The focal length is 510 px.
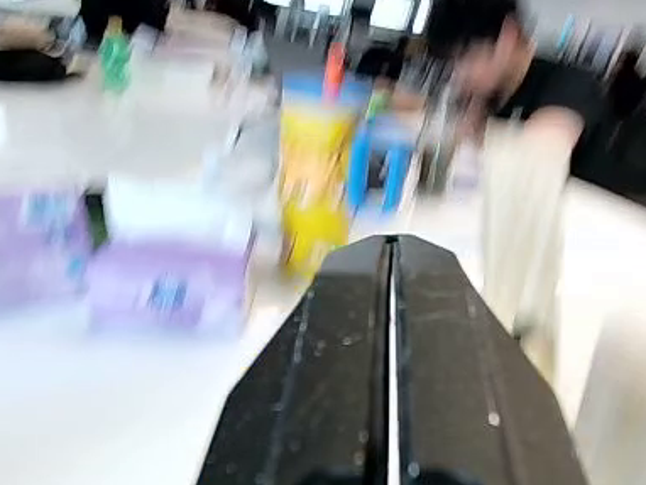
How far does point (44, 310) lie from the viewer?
453mm

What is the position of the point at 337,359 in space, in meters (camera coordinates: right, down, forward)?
(0.002, 0.014, 0.063)

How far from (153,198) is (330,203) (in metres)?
0.151

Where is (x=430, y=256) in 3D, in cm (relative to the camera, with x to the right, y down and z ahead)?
(1.7, 0.2, 8.0)

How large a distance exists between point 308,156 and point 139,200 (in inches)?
5.62

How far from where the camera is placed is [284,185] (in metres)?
0.483

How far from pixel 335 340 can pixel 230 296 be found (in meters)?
0.370

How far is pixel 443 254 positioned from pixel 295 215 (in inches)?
16.25

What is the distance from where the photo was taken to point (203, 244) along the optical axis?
1.461 feet

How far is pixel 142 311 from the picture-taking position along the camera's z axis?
0.428m

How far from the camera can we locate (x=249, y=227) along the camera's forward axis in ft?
1.493

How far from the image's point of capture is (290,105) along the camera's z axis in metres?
0.448

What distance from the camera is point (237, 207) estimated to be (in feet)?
1.451

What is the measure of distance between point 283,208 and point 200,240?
0.086 m

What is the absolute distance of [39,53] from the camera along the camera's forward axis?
1.181 metres

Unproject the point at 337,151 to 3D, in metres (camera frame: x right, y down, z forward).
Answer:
(0.013, -0.082, 0.457)

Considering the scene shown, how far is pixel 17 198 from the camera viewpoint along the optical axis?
1.328 ft

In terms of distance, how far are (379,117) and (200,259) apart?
0.193 meters
